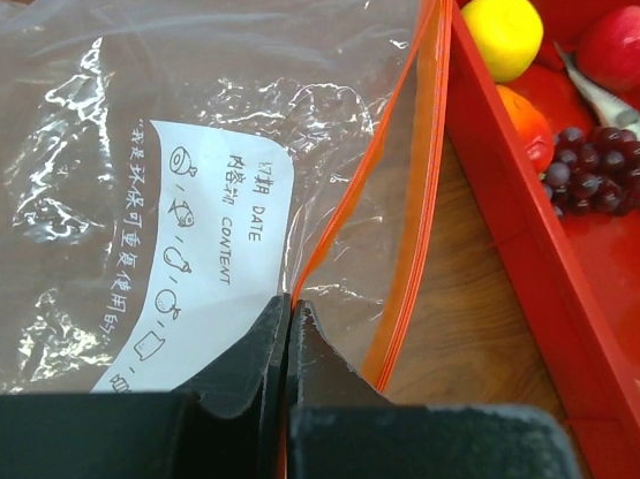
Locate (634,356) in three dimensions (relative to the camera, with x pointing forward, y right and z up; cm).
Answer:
(38.5, 27.2, -10.1)

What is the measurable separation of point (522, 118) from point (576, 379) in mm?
201

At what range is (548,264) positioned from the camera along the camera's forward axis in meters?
0.32

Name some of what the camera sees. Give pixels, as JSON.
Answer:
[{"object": "zipper", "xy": [414, 153]}]

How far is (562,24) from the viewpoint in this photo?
457 millimetres

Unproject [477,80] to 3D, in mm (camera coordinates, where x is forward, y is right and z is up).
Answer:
(341, 121, 122)

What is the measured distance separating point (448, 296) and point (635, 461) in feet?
0.52

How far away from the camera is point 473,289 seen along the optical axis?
0.37 metres

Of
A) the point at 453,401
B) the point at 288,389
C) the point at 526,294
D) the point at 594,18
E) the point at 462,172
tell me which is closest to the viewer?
the point at 288,389

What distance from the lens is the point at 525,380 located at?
350 mm

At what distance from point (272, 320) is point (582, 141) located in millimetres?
388

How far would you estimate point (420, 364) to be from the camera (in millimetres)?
331

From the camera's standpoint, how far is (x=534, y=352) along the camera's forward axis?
1.186ft

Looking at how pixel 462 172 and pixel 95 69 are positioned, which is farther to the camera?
pixel 462 172

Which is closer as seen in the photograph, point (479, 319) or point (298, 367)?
point (298, 367)

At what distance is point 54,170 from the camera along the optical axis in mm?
198

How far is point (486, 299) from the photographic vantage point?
0.37 metres

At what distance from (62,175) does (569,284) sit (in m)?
0.31
